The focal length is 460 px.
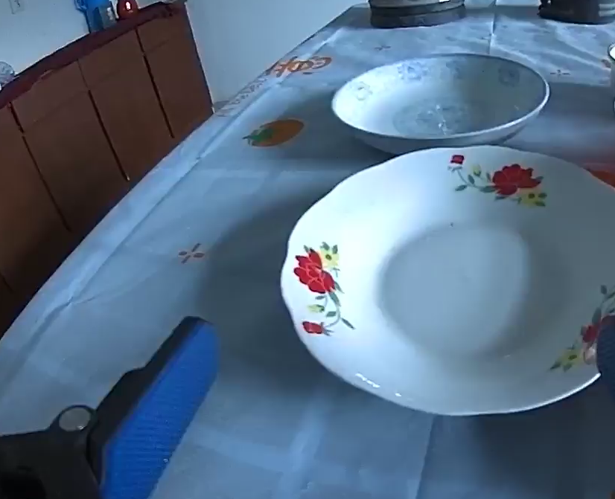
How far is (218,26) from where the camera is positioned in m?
2.258

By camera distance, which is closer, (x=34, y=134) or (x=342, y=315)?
(x=342, y=315)

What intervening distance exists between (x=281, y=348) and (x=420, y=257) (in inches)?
3.43

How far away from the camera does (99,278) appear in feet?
0.990

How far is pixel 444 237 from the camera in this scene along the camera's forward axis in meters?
0.246

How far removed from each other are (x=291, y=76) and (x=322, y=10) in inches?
66.96

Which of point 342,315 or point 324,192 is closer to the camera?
point 342,315

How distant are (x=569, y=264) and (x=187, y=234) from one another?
245 mm

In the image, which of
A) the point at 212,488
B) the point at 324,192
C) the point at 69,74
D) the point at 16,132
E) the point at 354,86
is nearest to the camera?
the point at 212,488

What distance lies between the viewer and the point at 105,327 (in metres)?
0.262

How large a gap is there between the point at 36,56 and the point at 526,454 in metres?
2.561

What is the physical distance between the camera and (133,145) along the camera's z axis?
6.947 feet

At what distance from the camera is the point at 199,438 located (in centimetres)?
19.3

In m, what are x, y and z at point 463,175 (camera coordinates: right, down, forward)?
(0.093, -0.044, 0.258)

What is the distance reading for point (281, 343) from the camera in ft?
0.736

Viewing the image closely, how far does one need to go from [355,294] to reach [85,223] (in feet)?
6.558

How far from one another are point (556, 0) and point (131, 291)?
0.657 m

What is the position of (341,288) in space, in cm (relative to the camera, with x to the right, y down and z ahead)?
(1.6, 1.9, 22.2)

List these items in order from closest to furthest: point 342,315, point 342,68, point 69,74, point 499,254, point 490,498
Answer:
1. point 490,498
2. point 342,315
3. point 499,254
4. point 342,68
5. point 69,74

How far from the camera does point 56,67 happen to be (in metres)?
1.648

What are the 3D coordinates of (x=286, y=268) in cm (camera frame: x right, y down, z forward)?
(-1.0, 0.9, 21.7)

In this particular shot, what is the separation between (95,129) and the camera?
1887mm

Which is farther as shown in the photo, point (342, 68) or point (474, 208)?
point (342, 68)
